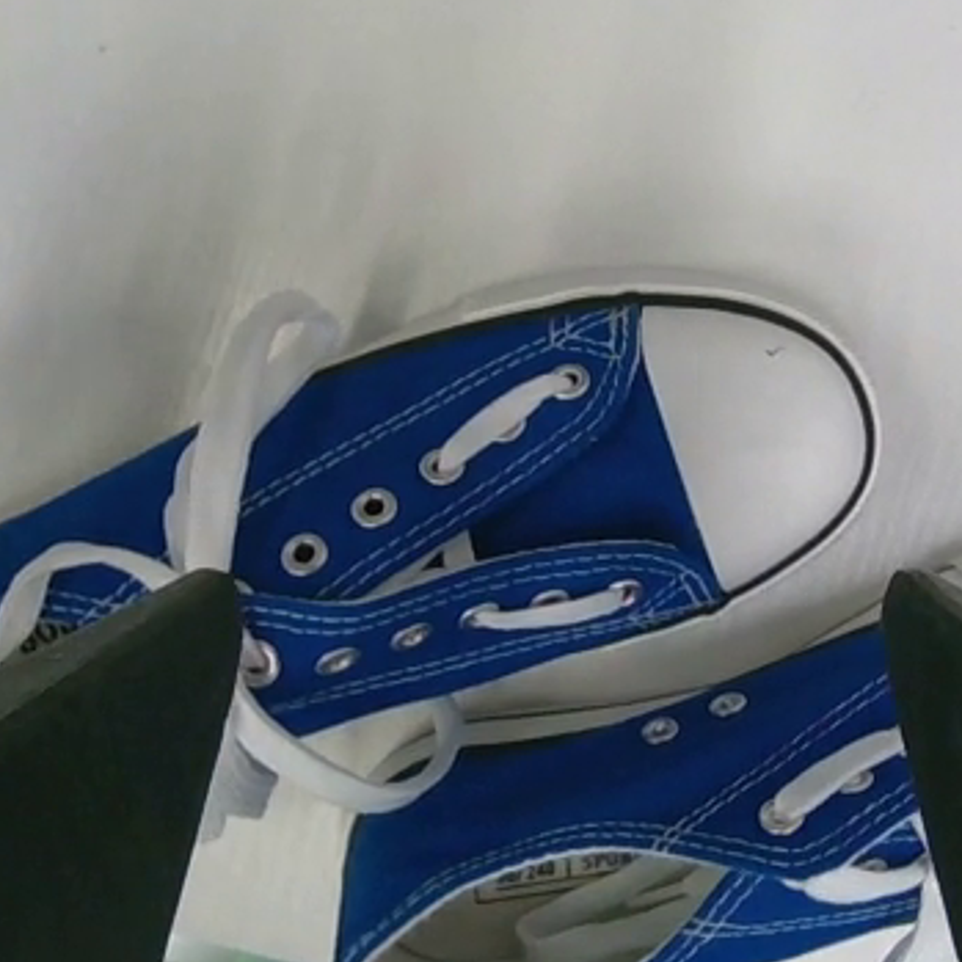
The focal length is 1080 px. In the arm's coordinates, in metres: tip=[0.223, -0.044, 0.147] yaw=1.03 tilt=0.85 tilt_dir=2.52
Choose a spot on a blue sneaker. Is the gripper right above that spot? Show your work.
Blue sneaker: pixel (497, 494)
Spot straight below the gripper: (529, 532)
Error right in the picture: about -0.007 m
Error up in the picture: about 0.008 m
Picture right, in the arm's axes = (cos(yaw), sin(yaw)) = (cos(1.03), sin(1.03)) = (0.515, 0.857)
Picture up, in the arm's axes = (-sin(yaw), cos(yaw)) = (-0.857, 0.515)
Move = error right * picture right + error up * picture up = -0.007 * (0.515, 0.857) + 0.008 * (-0.857, 0.515) = (-0.010, -0.002) m
Target = tip + move = (0.223, -0.044) + (-0.010, -0.002) = (0.213, -0.046) m
Length of the move = sqrt((-0.010)^2 + (-0.002)^2) = 0.010 m
Lined up (within 0.02 m)? 0.010 < 0.02, so yes
